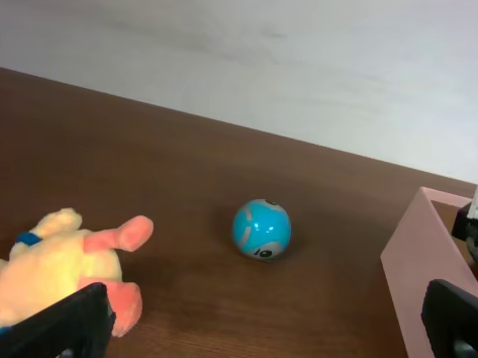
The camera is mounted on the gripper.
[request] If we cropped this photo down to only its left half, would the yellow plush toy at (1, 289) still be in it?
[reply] yes
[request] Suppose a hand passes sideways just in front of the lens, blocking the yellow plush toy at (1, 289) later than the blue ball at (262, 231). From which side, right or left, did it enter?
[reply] right
